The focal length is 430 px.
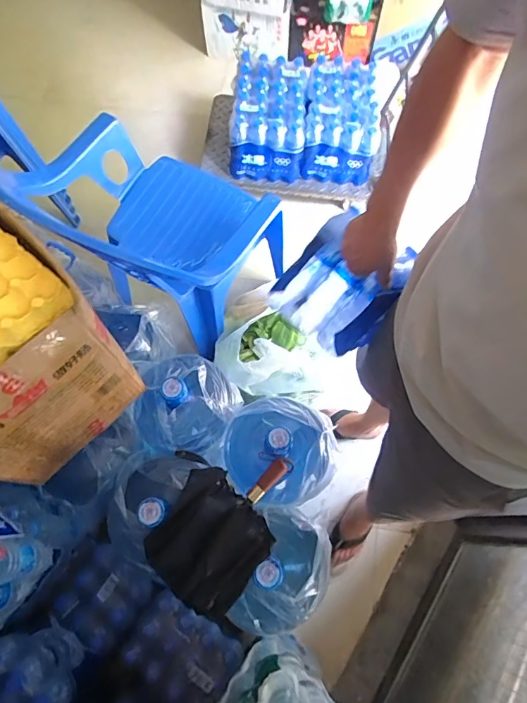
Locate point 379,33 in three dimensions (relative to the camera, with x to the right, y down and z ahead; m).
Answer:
(0.476, -1.307, 1.785)

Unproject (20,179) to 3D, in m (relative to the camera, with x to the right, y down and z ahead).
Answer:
(-0.537, -0.380, 0.962)

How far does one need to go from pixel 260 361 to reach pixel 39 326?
59.0 cm

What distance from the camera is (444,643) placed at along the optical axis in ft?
3.597

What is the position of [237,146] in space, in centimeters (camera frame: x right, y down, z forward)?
(-8.8, -68.4, 145.2)

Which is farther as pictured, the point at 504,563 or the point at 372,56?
the point at 372,56

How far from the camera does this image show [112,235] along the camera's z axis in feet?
4.051

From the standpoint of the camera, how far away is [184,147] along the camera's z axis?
183.1cm

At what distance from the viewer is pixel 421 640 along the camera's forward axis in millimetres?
1113

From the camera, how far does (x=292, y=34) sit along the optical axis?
1.844 metres

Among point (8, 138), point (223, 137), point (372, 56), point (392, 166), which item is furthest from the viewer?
point (372, 56)

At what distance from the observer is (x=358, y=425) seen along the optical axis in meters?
1.273

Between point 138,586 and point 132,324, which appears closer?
point 138,586

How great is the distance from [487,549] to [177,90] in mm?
2069

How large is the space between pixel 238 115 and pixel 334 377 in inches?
35.37

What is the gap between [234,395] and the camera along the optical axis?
1.108 m

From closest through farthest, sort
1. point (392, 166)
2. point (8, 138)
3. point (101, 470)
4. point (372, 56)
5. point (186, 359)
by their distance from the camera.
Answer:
point (392, 166)
point (101, 470)
point (186, 359)
point (8, 138)
point (372, 56)

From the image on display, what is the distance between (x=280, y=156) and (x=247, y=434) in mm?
973

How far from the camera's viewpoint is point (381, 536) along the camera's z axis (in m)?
1.241

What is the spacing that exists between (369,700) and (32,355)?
46.33 inches

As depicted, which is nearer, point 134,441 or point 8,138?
point 134,441

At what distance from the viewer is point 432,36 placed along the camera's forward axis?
1402mm

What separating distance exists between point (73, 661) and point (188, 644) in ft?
0.802
